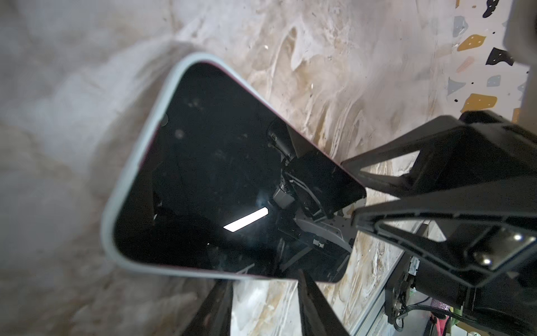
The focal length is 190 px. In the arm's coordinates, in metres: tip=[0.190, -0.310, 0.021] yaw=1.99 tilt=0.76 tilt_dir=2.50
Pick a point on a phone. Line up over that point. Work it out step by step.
Phone: pixel (217, 174)
Spot straight below the gripper: (251, 276)
Error right in the image ≈ -0.018 m
Error up in the image ≈ 0.053 m
Image right, in the arm's axes = (cos(yaw), sin(yaw)) = (cos(1.99), sin(1.99)) = (-0.407, 0.913)
Image up, in the arm's axes = (-sin(yaw), cos(yaw)) = (-0.913, -0.407)
Move = error right × image right + error up × image up = -0.018 × (-0.407, 0.913) + 0.053 × (-0.913, -0.407) = (-0.041, -0.038) m
New position = tip + move = (0.190, -0.310) + (-0.041, -0.038) = (0.149, -0.348) m
Distance to move = √((-0.041)² + (-0.038)²) = 0.056 m
Lined up already (within 0.02 m)? 0.056 ≥ 0.02, so no
